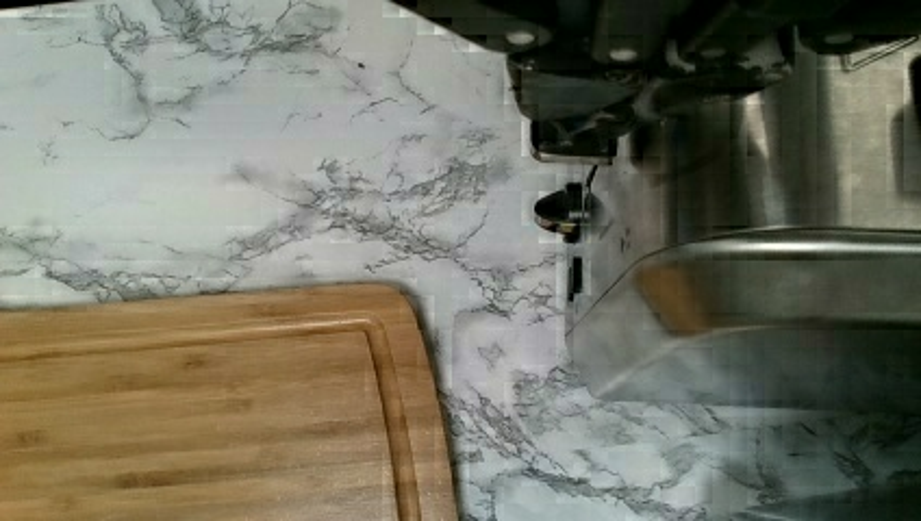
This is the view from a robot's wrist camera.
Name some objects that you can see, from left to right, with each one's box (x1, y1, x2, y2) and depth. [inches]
wooden cutting board: [0, 284, 456, 521]; 12.3 in
small black metallic object: [534, 182, 584, 243]; 11.5 in
stainless steel sink: [567, 43, 921, 412]; 6.5 in
small black metallic object: [567, 256, 584, 302]; 11.1 in

